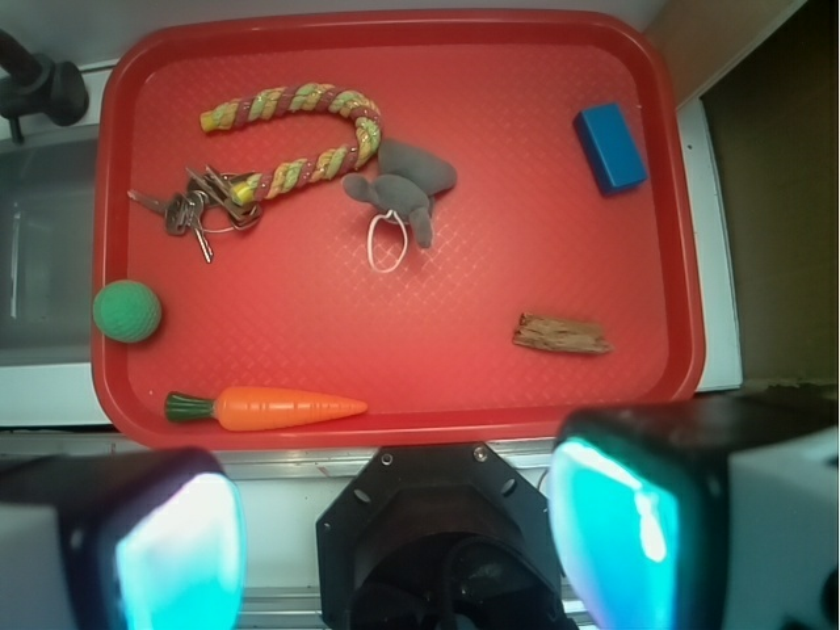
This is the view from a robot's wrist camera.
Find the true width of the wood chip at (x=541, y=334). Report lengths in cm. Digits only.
2.1

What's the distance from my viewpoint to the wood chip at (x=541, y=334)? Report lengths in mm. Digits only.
283

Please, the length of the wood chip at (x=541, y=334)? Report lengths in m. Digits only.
0.060

